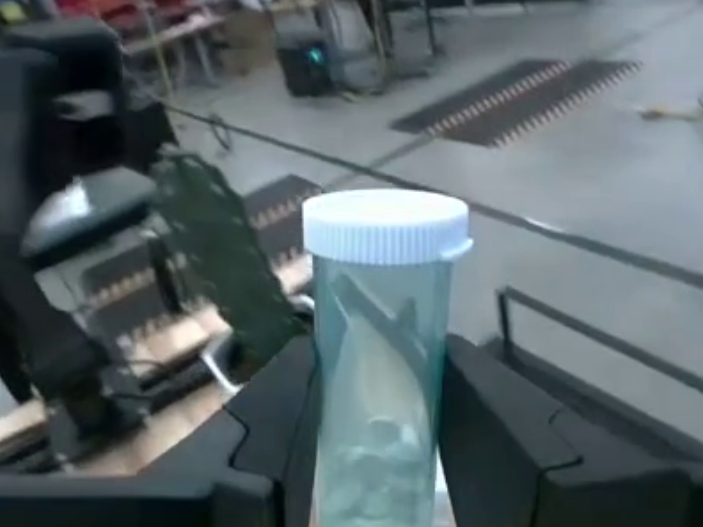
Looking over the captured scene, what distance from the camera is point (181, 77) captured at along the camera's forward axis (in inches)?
227.53

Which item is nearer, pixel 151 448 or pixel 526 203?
pixel 151 448

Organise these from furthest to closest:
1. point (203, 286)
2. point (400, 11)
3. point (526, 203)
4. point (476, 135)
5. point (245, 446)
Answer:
point (400, 11) → point (476, 135) → point (526, 203) → point (203, 286) → point (245, 446)

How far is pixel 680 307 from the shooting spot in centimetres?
192.1

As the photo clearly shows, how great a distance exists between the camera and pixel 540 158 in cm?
304.2

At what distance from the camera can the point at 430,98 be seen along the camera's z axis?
4.285m

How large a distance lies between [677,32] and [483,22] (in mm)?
1916

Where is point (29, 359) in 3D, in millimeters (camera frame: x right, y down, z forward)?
(-353, 105, 606)

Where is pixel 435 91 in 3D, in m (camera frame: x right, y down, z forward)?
(0.622, -1.288, 4.368)

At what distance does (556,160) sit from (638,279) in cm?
106.3

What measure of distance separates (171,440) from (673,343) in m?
1.633

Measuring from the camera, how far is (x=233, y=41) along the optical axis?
5.662 metres

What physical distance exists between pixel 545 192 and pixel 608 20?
114.27 inches

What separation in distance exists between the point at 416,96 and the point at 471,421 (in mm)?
4494

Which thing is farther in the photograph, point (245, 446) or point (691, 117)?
point (691, 117)

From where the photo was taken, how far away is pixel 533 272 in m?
2.272

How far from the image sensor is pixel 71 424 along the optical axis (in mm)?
714

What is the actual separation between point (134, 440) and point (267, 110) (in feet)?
15.153

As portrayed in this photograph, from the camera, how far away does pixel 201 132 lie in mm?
4912

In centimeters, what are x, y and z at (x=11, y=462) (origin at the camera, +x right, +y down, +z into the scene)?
(-43.4, 25.4, 70.4)

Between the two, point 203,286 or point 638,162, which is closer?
point 203,286

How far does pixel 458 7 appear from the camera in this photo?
5567mm

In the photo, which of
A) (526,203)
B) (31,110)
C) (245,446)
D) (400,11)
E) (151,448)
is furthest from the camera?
(400,11)
